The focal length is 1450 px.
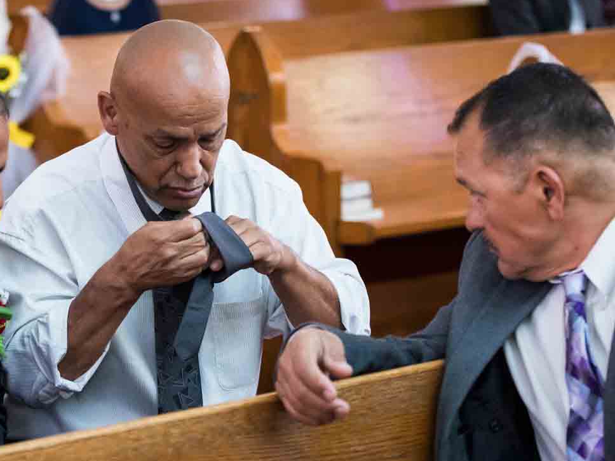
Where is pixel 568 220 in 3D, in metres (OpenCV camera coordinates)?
(0.37, -0.02, 2.11)

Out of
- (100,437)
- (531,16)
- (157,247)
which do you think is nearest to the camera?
(100,437)

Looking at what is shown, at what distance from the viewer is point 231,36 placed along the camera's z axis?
218 inches

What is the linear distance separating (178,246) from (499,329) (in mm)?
511

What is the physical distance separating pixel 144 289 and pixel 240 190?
386 mm

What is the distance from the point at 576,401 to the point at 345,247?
2423 millimetres

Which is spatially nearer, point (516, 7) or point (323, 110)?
point (323, 110)

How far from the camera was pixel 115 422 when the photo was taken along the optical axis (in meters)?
2.55

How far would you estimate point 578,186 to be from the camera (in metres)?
2.09

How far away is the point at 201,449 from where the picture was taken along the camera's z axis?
197 cm

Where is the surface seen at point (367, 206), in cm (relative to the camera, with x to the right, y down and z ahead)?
(18, -7, 441)

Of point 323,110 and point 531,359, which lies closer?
point 531,359

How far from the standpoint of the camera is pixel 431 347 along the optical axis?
2.28 meters

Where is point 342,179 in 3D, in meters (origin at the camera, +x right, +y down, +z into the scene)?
(0.10, -0.15, 4.36)

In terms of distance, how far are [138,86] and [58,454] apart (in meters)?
0.75

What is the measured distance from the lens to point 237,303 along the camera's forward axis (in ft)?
8.50

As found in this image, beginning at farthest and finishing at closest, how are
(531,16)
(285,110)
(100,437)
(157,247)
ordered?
(531,16) → (285,110) → (157,247) → (100,437)

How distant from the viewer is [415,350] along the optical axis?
7.43 ft

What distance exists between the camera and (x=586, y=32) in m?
5.55

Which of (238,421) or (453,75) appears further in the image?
(453,75)

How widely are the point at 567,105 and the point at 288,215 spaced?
73cm

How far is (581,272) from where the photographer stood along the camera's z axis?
214 cm

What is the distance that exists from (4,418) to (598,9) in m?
4.45
